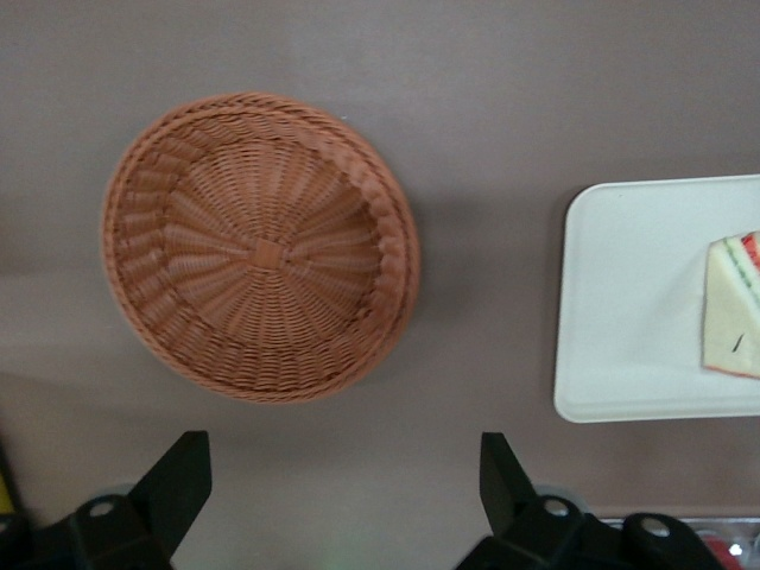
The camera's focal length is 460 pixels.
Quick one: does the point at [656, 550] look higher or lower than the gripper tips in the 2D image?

lower

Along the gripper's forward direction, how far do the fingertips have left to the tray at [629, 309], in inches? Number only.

12.5

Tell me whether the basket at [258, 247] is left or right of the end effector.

left

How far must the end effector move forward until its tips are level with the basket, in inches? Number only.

12.1

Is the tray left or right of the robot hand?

right

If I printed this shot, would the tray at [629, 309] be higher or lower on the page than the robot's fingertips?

higher

